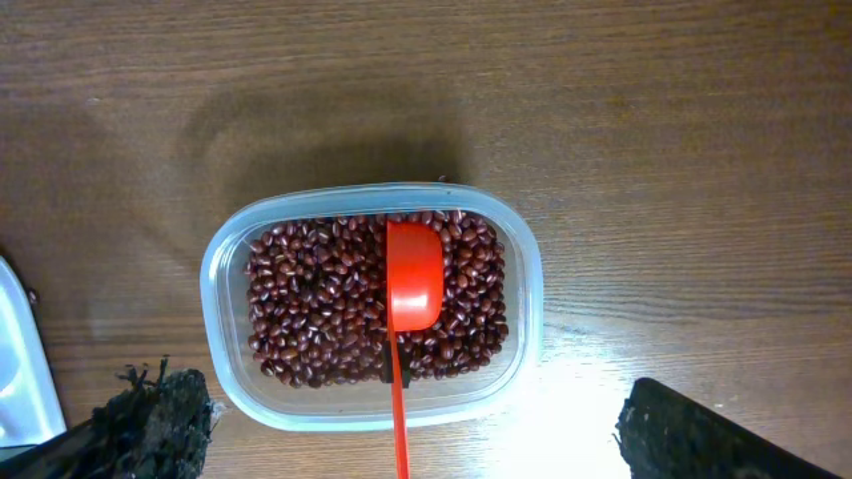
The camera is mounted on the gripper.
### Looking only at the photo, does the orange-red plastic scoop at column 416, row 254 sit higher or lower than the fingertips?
higher

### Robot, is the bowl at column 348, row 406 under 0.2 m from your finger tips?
yes

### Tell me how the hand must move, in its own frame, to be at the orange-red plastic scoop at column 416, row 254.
left 0.004 m, then down 0.022 m, then forward 0.115 m

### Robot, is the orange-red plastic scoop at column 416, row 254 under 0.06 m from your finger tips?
no

